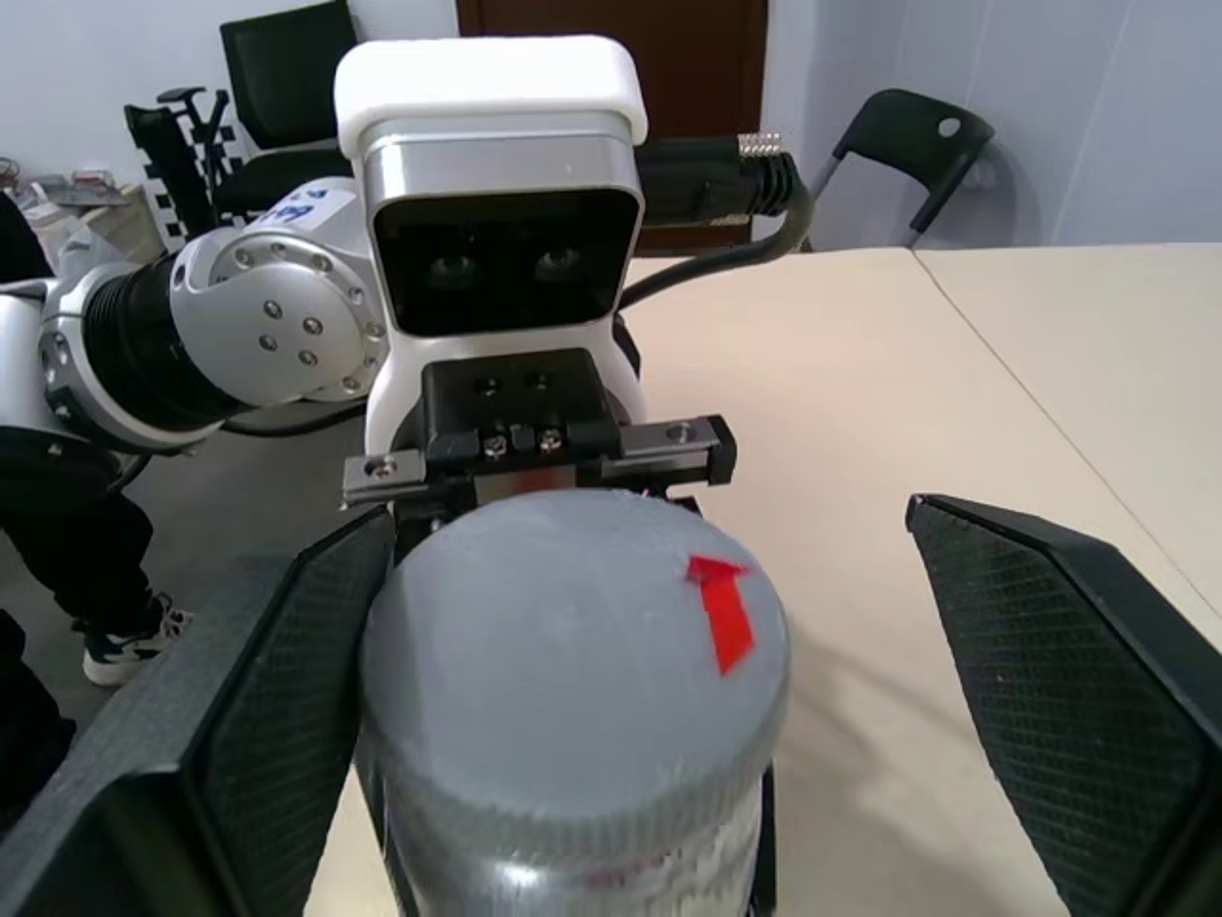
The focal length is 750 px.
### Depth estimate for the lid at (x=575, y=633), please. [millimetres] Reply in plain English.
The estimated depth of the lid at (x=575, y=633) from the camera is 82 mm.

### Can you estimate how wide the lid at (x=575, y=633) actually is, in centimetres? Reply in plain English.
Width-wise, the lid at (x=575, y=633) comes in at 4.6 cm.

